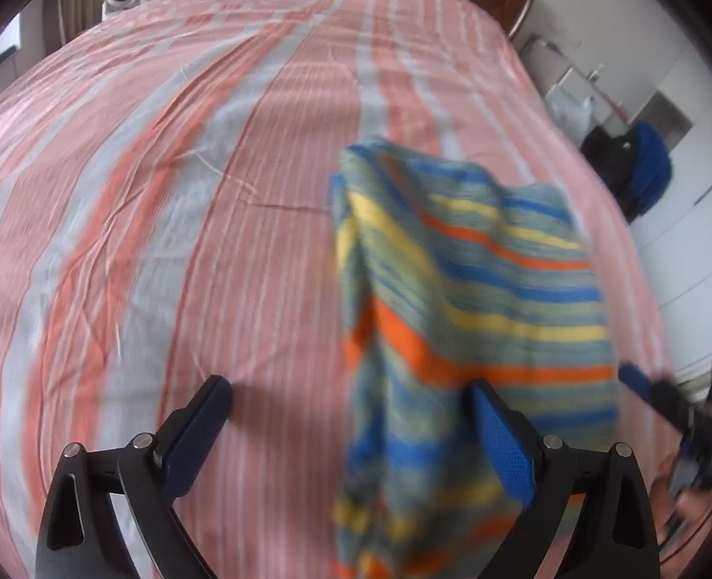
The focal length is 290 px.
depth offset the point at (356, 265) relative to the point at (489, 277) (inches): -0.9
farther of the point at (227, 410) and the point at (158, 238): point at (158, 238)
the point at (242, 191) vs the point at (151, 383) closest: point at (151, 383)
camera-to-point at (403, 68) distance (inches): 12.9
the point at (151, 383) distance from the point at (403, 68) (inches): 18.0
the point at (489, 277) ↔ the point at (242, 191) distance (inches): 5.6
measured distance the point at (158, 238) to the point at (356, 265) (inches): 3.8
